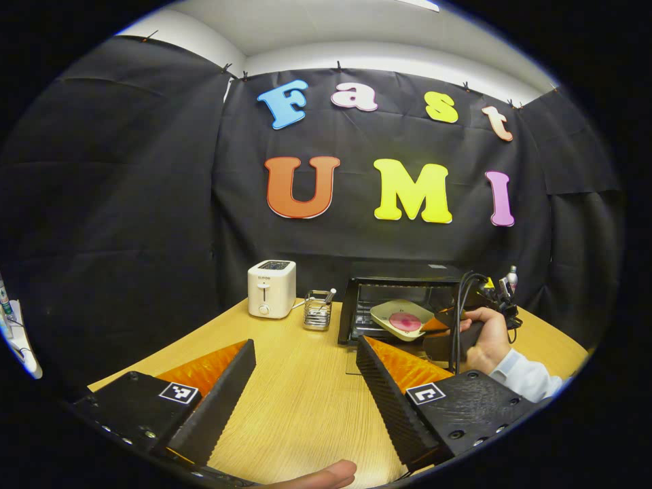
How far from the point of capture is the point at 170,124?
58.7 cm

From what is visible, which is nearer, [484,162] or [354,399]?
[354,399]

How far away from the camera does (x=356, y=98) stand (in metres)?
0.831

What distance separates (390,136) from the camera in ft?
2.801

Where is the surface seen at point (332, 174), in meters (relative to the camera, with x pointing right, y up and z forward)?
(0.031, 0.336, 0.871)

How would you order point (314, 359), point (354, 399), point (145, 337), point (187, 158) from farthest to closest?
point (187, 158)
point (145, 337)
point (314, 359)
point (354, 399)

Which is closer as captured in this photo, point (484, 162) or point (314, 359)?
point (314, 359)

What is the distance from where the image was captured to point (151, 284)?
60.6 centimetres

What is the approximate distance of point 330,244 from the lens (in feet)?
2.897

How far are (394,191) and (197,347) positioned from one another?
92.3cm

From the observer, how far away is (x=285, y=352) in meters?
0.422

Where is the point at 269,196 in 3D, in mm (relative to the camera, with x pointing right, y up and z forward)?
(-236, 233, 882)

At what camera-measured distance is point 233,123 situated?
2.807 feet

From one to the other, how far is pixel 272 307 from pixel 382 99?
1.154 metres

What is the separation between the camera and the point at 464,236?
0.826m

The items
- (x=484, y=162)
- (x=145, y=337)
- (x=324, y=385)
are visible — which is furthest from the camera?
(x=484, y=162)

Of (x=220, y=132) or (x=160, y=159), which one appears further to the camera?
(x=220, y=132)

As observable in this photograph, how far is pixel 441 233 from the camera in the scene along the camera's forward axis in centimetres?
84.3

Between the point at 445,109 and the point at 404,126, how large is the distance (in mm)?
318

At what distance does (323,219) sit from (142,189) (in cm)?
73.8

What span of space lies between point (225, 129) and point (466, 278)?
1160mm

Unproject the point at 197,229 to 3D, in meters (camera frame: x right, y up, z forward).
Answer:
(-0.542, 0.073, 0.800)

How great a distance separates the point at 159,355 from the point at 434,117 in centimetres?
145.5
